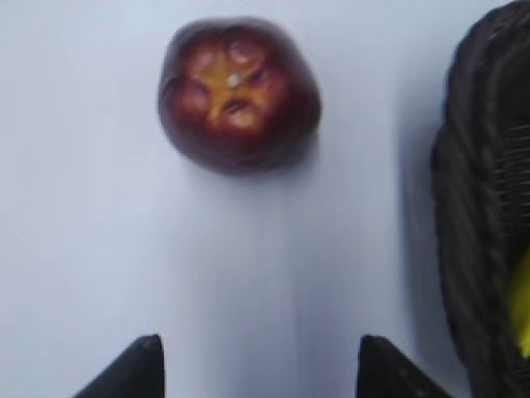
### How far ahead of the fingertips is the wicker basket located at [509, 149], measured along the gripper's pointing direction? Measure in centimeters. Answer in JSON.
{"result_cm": 15.6}

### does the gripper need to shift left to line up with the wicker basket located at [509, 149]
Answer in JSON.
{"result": false}

